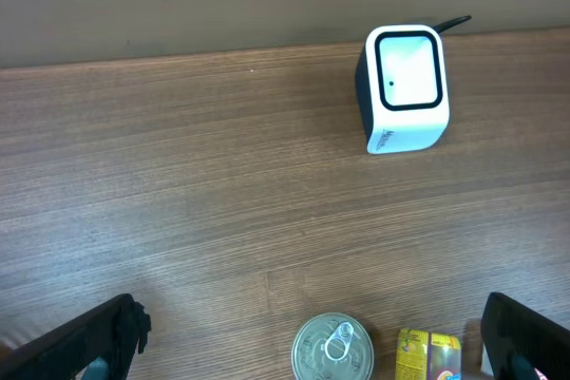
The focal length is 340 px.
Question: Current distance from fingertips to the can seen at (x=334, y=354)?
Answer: The gap is 245 millimetres.

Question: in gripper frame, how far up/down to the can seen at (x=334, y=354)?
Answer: Move 198 millimetres down.

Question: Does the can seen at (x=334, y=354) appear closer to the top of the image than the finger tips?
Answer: No.

